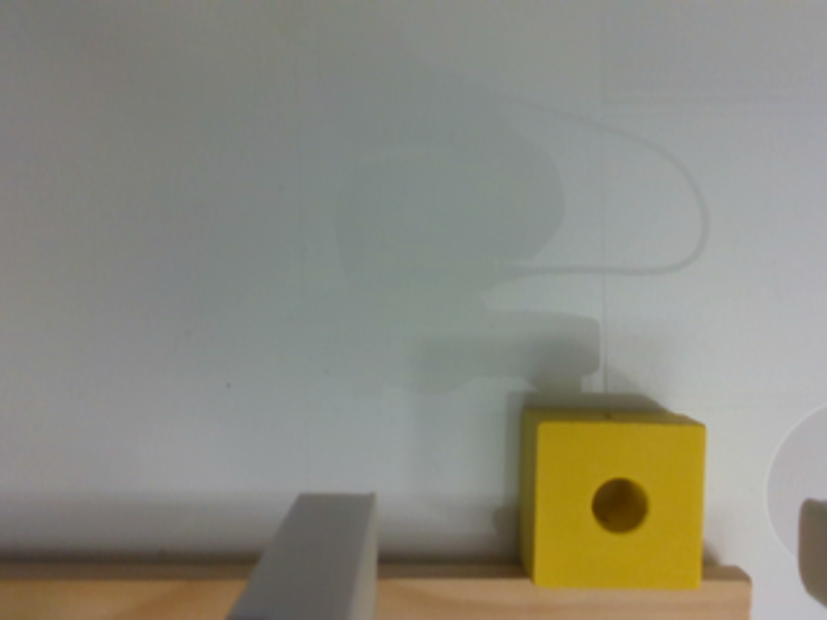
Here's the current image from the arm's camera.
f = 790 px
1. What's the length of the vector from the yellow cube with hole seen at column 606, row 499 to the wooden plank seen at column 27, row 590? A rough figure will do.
7 in
